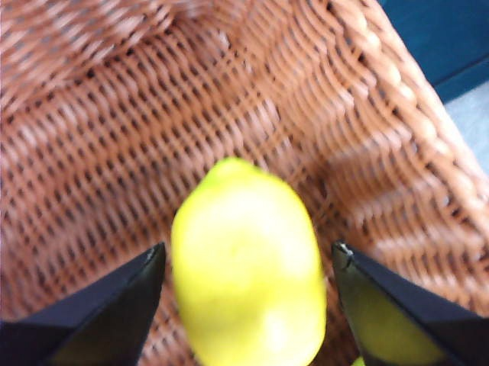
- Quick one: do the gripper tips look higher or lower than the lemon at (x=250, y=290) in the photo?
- The gripper tips are higher in the photo.
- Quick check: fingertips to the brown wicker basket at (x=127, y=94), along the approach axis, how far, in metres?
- About 0.061 metres, forward only.
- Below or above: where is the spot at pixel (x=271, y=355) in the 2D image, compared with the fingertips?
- The spot at pixel (x=271, y=355) appears below the fingertips in the 2D image.
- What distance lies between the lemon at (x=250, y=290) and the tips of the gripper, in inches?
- approx 1.2 inches
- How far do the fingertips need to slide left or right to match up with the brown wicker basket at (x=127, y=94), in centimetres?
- It's 6.0 centimetres left.
